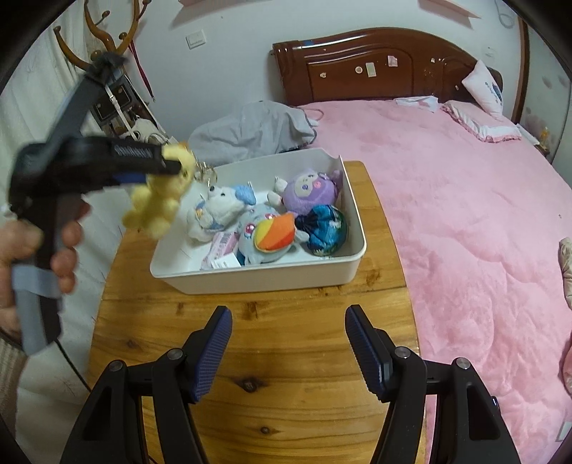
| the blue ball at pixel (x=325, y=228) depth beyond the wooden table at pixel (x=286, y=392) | 7.3 centimeters |
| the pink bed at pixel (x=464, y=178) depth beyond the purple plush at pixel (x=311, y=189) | 19.3 centimeters |
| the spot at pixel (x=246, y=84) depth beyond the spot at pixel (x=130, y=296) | 48.5 centimeters |
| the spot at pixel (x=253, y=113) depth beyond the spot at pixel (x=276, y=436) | 57.6 centimeters |
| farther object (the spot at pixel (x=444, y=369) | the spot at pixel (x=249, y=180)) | The spot at pixel (x=249, y=180) |
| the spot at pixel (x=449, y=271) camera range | 39.5 centimeters |
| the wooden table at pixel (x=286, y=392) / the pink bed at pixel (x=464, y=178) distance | 78.1 centimeters |
